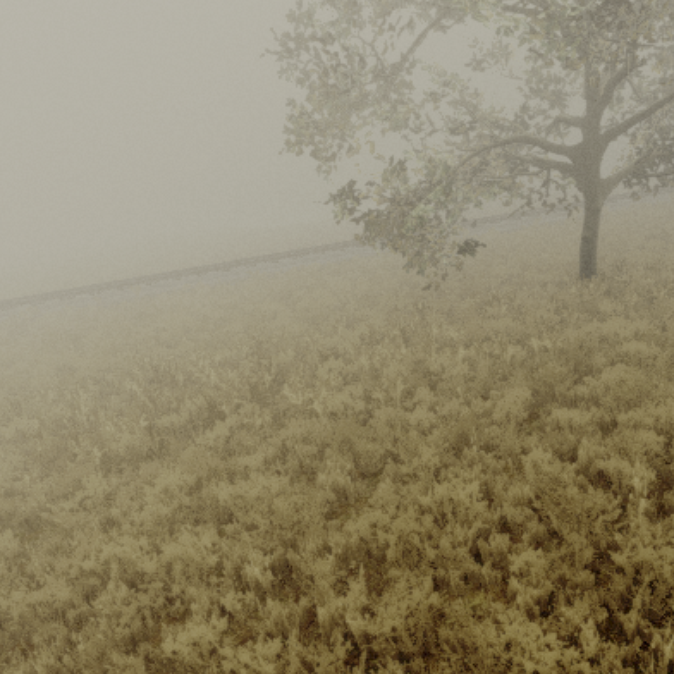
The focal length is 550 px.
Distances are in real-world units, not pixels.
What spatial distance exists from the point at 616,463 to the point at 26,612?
5.97 meters

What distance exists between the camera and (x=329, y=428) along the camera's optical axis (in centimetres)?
812

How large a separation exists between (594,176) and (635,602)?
38.7 ft

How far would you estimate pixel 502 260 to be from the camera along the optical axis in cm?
1861

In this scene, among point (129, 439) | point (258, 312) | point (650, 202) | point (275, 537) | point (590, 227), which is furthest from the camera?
point (650, 202)

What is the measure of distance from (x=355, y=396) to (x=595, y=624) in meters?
5.54

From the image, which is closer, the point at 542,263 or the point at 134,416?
the point at 134,416

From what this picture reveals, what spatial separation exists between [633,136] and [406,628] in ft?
51.9

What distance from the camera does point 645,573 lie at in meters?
4.10

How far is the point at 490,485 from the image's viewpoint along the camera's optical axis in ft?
20.3

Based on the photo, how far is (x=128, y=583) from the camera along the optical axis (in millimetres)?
5714

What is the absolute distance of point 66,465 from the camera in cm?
881

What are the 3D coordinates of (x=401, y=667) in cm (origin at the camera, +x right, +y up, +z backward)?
(50, -255, -405)

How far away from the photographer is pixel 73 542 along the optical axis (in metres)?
6.52

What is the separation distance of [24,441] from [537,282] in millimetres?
12853

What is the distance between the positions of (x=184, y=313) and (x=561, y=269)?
1204 centimetres

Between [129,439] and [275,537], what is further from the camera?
[129,439]

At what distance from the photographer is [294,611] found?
16.1 ft

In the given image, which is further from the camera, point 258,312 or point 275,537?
point 258,312

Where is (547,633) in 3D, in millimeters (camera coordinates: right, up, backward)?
(1632, -2302, -3950)

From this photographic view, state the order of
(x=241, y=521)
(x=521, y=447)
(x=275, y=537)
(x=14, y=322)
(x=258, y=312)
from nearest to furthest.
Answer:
(x=275, y=537) → (x=241, y=521) → (x=521, y=447) → (x=258, y=312) → (x=14, y=322)

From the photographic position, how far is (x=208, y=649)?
447cm

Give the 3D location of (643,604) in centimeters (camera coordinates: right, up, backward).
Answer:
(256, -224, -417)
